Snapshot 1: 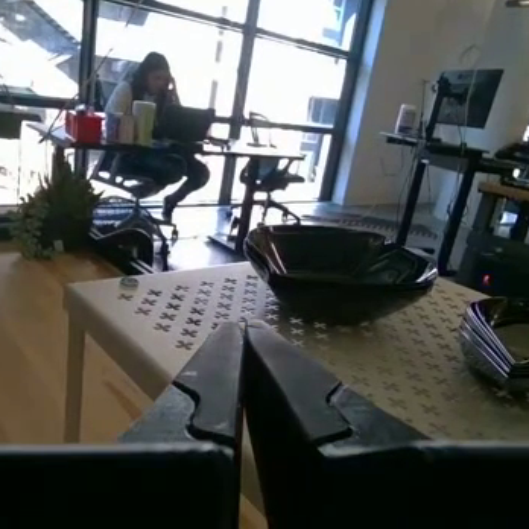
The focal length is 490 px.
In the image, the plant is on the left.
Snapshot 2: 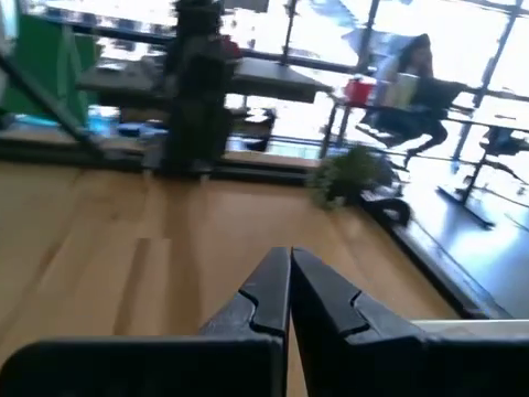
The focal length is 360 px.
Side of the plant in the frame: right.
